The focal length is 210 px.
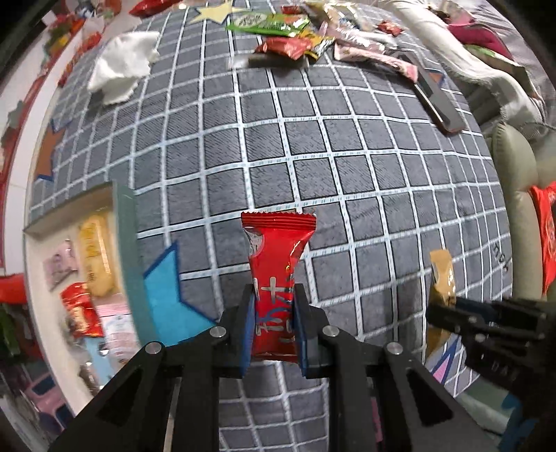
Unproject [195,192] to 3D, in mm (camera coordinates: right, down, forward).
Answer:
(-66, -38, 172)

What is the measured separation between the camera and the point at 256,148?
0.579 ft

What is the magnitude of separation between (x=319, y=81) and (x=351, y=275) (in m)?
0.205

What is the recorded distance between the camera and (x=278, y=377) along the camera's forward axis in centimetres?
16.1

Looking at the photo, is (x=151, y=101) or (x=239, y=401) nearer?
(x=239, y=401)

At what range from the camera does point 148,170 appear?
172 millimetres

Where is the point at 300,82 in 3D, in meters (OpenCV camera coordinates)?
(0.029, -0.166, 0.185)

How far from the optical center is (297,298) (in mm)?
102

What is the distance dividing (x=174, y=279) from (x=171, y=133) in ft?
0.458

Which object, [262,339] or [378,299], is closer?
[262,339]

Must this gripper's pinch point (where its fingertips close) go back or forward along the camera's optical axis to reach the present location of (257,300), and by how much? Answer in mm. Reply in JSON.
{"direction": "back", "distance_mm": 27}

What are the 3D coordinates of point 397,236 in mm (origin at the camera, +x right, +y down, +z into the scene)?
(114, 0, 174)

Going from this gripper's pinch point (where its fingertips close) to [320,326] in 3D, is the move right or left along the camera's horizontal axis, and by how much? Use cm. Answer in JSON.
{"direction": "right", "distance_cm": 2.0}

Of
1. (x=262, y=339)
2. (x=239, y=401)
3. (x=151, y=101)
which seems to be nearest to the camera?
(x=262, y=339)

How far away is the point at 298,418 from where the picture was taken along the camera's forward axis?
0.156m

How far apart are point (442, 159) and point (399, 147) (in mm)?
71

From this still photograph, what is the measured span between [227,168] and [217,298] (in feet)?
0.357

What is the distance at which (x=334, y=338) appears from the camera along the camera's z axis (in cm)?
7.1

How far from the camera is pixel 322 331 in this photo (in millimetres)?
76

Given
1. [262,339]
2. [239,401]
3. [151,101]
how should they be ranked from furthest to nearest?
[151,101], [239,401], [262,339]

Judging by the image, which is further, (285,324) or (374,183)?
(374,183)

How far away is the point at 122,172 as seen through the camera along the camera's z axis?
172mm

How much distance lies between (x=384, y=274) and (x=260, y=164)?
0.477ft

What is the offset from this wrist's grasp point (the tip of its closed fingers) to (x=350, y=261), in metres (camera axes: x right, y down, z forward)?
(0.065, -0.014, 0.041)

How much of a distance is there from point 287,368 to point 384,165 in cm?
20.9

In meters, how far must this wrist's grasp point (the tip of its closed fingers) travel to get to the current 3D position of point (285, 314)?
0.029

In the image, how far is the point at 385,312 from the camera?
0.169 m
